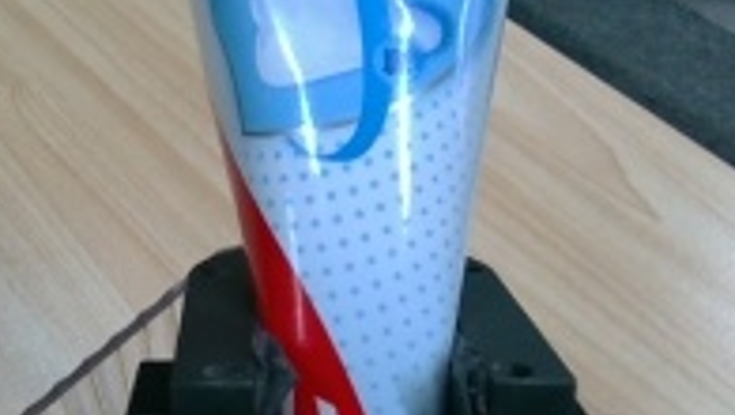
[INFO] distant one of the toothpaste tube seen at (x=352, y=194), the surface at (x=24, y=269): surface at (x=24, y=269)
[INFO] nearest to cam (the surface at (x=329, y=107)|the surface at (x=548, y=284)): surface at (x=329, y=107)
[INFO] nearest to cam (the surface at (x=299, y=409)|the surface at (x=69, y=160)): surface at (x=299, y=409)
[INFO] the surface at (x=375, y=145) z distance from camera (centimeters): 7.7
